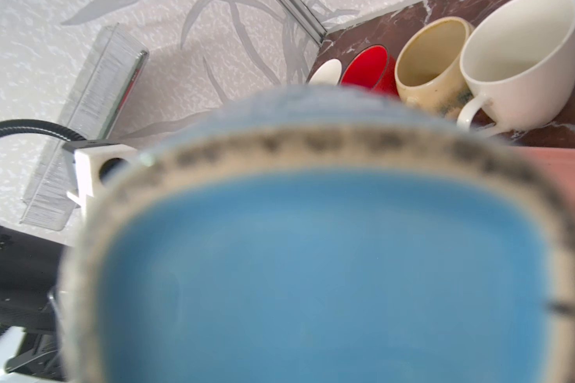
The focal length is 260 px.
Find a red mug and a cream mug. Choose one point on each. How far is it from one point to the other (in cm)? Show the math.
Red mug: pixel (368, 72), depth ≈ 42.5 cm
Cream mug: pixel (431, 85), depth ≈ 29.4 cm
Gap across the image ≈ 9.0 cm
Depth gap = 42.5 - 29.4 = 13.1 cm
Total distance = √(gap across the image² + depth gap²) = √(9.0² + 13.1²) = 15.9 cm
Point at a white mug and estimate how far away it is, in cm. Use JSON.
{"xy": [520, 53], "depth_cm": 26.0}
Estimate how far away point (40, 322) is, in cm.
21.9
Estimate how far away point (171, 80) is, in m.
0.60
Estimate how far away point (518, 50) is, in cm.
25.9
